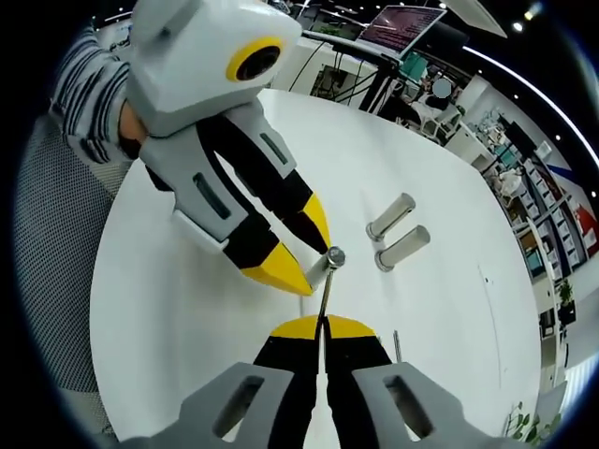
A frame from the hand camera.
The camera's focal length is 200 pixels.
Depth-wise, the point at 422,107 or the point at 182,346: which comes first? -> the point at 182,346
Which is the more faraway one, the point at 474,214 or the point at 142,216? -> the point at 474,214
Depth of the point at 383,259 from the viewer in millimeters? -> 201 mm
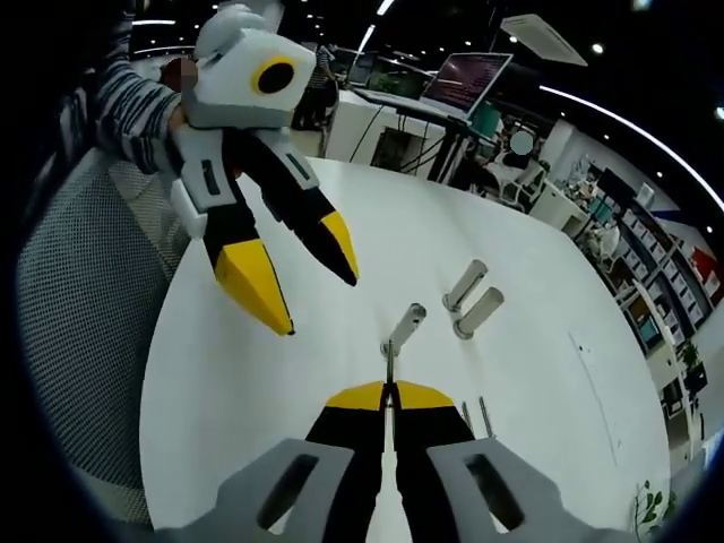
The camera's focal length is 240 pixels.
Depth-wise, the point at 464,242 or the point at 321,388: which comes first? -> the point at 321,388
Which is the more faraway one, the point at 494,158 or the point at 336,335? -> the point at 494,158
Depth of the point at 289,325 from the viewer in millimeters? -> 96 mm
